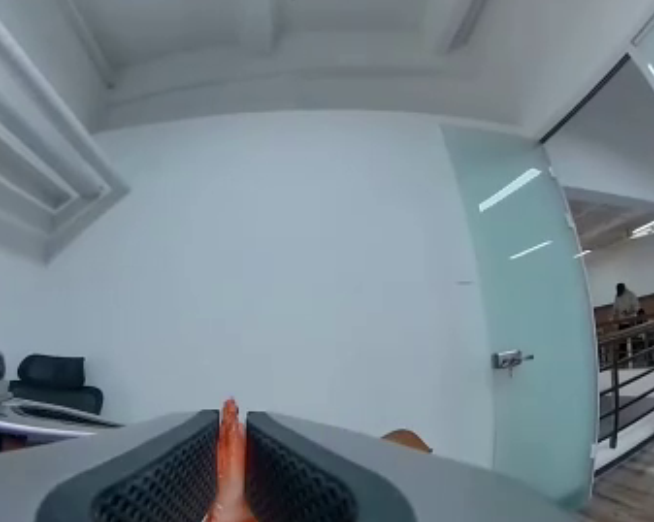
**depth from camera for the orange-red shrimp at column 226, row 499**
84 millimetres

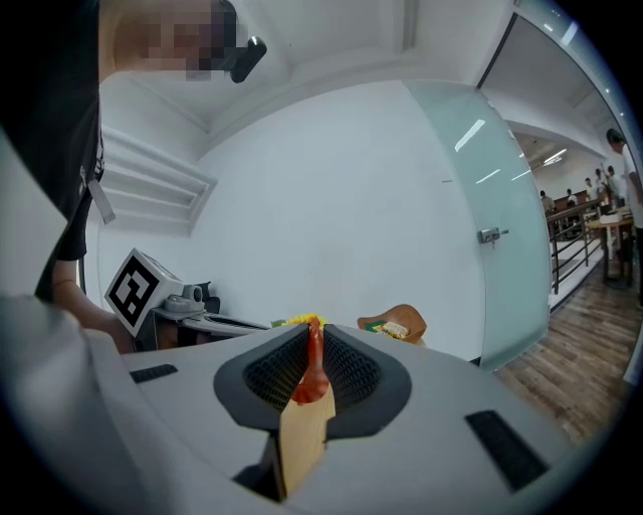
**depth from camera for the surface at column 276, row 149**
1062 millimetres

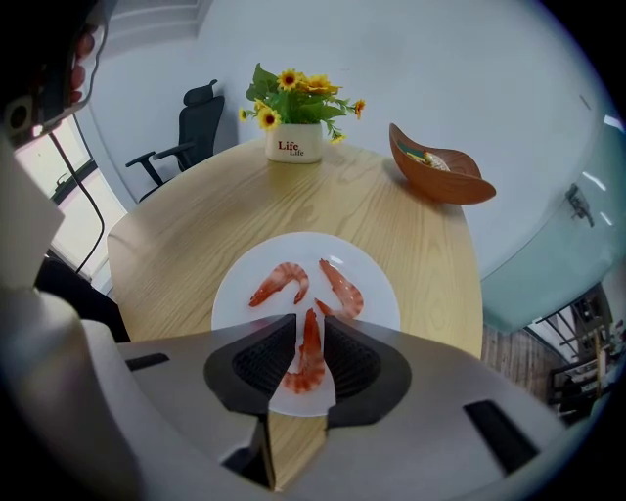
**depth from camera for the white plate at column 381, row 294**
125 millimetres

